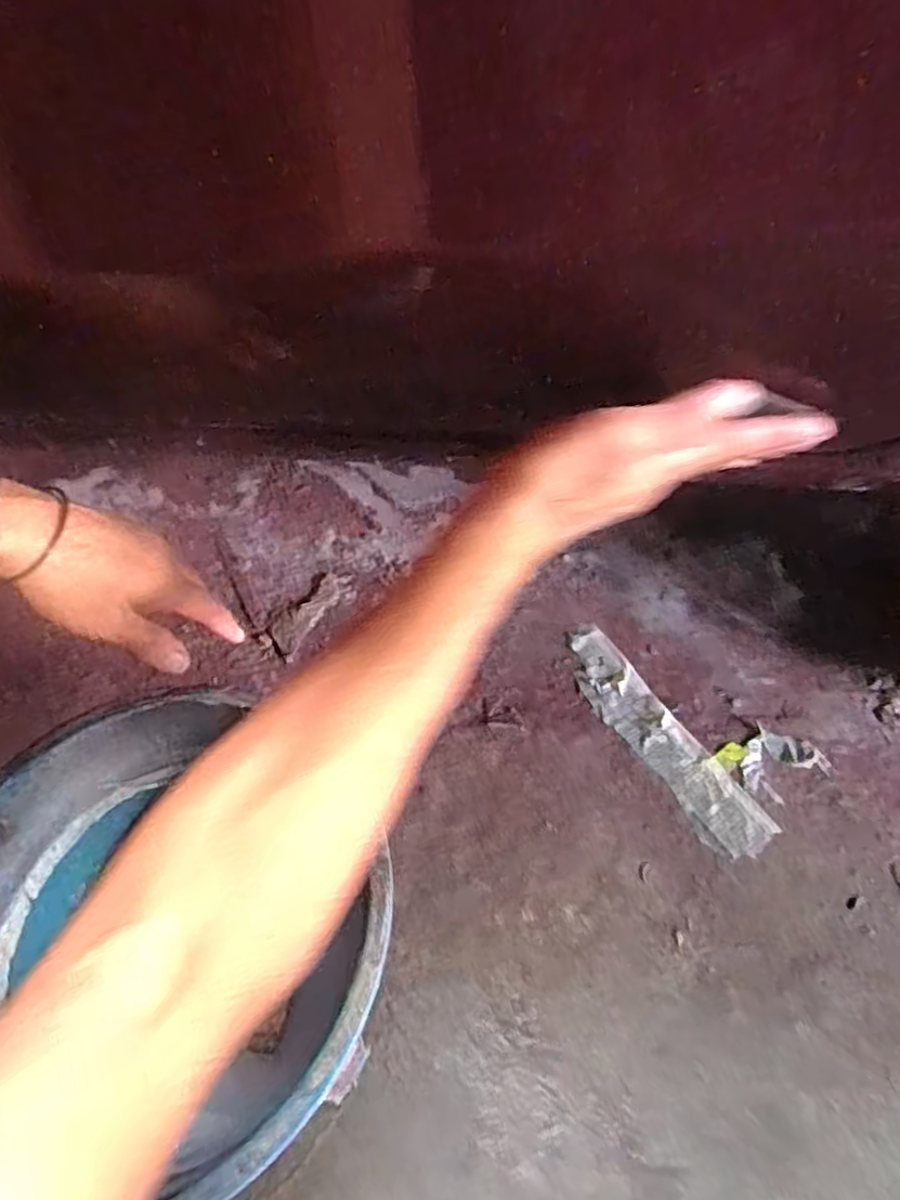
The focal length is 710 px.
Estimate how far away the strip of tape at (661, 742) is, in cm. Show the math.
Endpoints: (568, 641), (761, 853)
True size ≈ 27.8 cm
Apparent size = √((761 - 568)² + (853 - 641)²) = 287 px
Distance from the camera = focal length · true size / apparent size = 710 · 27.8 / 287 = 68.8 cm
